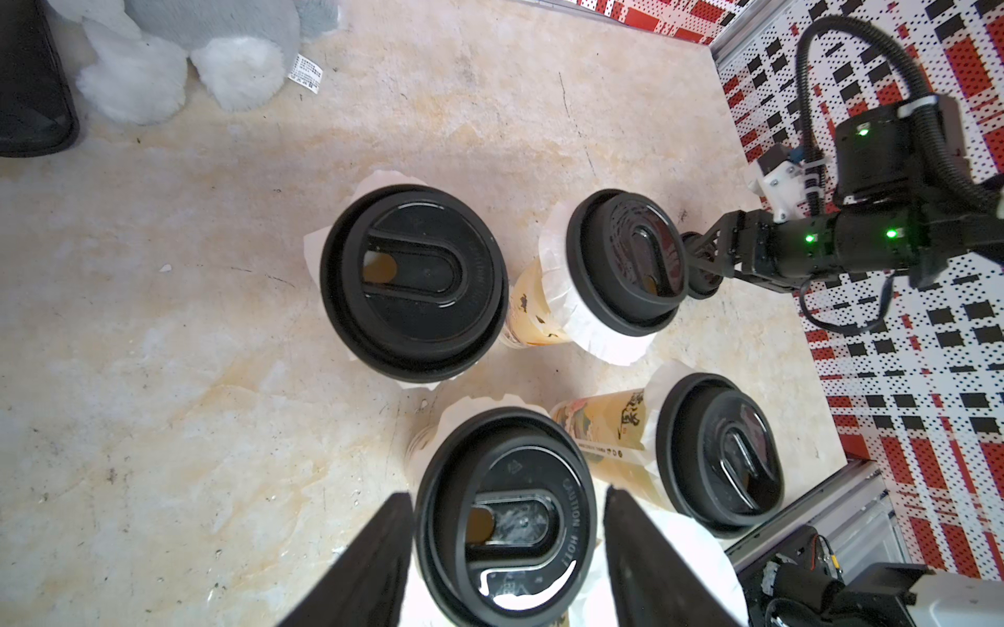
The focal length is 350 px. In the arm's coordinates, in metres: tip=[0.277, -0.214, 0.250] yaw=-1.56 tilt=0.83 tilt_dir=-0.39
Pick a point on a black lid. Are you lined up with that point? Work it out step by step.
Black lid: pixel (420, 325)
Where the gripper would land if lowered vertically: (455, 479)
Offset right in the image ≈ -0.017 m
Offset up in the image ≈ 0.059 m
Image right, in the arm's axes = (cos(yaw), sin(yaw)) = (cos(-1.56), sin(-1.56)) = (0.011, -1.000)
Image up, in the arm's axes = (-sin(yaw), cos(yaw)) = (1.000, 0.011)
Move = offset right · image right + offset up · image up = -0.017 · (0.011, -1.000) + 0.059 · (1.000, 0.011) = (0.059, 0.018) m
Goal = tip + move = (0.277, -0.214) + (0.059, 0.018) = (0.336, -0.196) m
Length of the move = √(0.059² + 0.018²) = 0.062 m
Lined up (within 0.02 m)? 0.062 ≥ 0.02, so no
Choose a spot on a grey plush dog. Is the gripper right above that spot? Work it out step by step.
Grey plush dog: pixel (238, 37)
Where the gripper would land if lowered vertically: (455, 479)
Offset right in the image ≈ -0.152 m
Offset up in the image ≈ 0.289 m
Image right, in the arm's axes = (cos(yaw), sin(yaw)) = (cos(-1.56), sin(-1.56)) = (0.011, -1.000)
Image up, in the arm's axes = (-sin(yaw), cos(yaw)) = (1.000, 0.011)
Move = offset right · image right + offset up · image up = -0.152 · (0.011, -1.000) + 0.289 · (1.000, 0.011) = (0.287, 0.155) m
Goal = tip + move = (0.277, -0.214) + (0.287, 0.155) = (0.564, -0.059) m
Length of the move = √(0.287² + 0.155²) = 0.326 m
Lined up (within 0.02 m)? 0.326 ≥ 0.02, so no
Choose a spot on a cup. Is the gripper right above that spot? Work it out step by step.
Cup: pixel (677, 438)
Where the gripper would land if lowered vertically: (455, 479)
Offset right in the image ≈ 0.135 m
Offset up in the image ≈ 0.012 m
Image right, in the arm's axes = (cos(yaw), sin(yaw)) = (cos(-1.56), sin(-1.56)) = (0.011, -1.000)
Image up, in the arm's axes = (-sin(yaw), cos(yaw)) = (1.000, 0.011)
Move = offset right · image right + offset up · image up = 0.135 · (0.011, -1.000) + 0.012 · (1.000, 0.011) = (0.013, -0.135) m
Goal = tip + move = (0.277, -0.214) + (0.013, -0.135) = (0.290, -0.349) m
Length of the move = √(0.013² + (-0.135)²) = 0.136 m
Lined up (within 0.02 m)? 0.136 ≥ 0.02, so no
